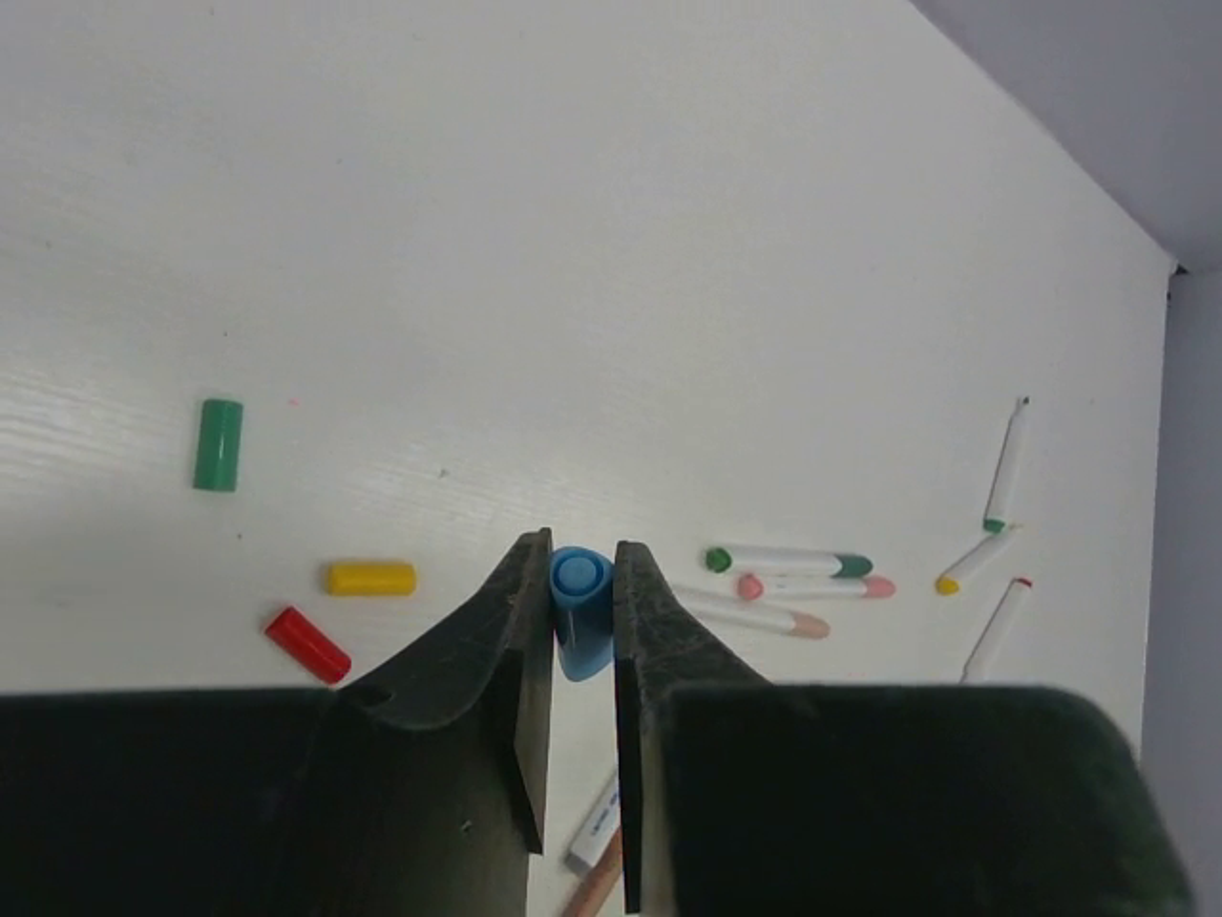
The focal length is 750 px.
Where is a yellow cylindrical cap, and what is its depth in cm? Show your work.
Pixel: (346, 577)
Edge pixels: (327, 578), (415, 578)
Span in pixels = 415 - 327 = 88 px
Actual span ≈ 3.1 cm
Depth = focal length · actual span / span in pixels = 750 · 3.1 / 88 = 26.4 cm
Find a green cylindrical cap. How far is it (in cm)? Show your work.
Pixel: (222, 415)
Edge pixels: (214, 489), (223, 399)
Span in pixels = √((223 - 214)² + (489 - 399)²) = 90 px
Actual span ≈ 3.0 cm
Depth = focal length · actual span / span in pixels = 750 · 3.0 / 90 = 25.0 cm
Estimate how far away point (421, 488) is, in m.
0.292
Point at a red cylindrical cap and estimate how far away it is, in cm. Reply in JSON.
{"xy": [294, 635], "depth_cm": 25.8}
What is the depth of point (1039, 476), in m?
0.574
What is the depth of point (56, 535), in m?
0.226
